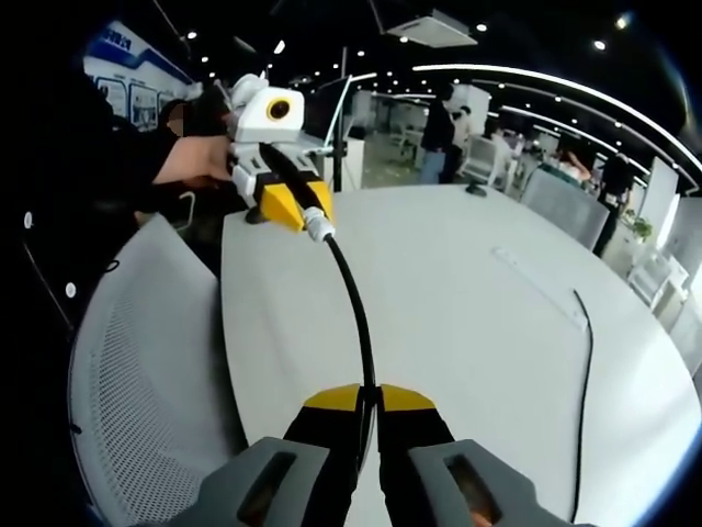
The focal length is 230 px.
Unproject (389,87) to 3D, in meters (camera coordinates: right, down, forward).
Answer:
(0.710, -4.375, 4.152)

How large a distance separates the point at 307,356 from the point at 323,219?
0.18m

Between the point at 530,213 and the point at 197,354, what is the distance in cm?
117.2

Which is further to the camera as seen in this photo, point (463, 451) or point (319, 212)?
point (319, 212)

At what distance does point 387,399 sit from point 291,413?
184 millimetres

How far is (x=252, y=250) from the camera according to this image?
44.7 centimetres

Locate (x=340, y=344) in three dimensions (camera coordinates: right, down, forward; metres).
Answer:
(-0.025, 0.092, 0.294)

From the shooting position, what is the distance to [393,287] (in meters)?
0.39

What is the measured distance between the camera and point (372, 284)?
1.271ft

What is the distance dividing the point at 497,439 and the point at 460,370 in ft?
0.36

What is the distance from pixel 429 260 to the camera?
1.485ft

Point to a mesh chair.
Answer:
(144, 374)

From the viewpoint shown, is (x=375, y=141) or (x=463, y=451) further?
(x=375, y=141)

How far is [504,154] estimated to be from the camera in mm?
2222

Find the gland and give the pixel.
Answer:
(319,231)

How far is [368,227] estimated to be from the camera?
542 mm

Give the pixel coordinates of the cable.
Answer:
(358, 313)

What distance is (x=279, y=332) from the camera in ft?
0.99

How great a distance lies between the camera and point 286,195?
17.9 centimetres
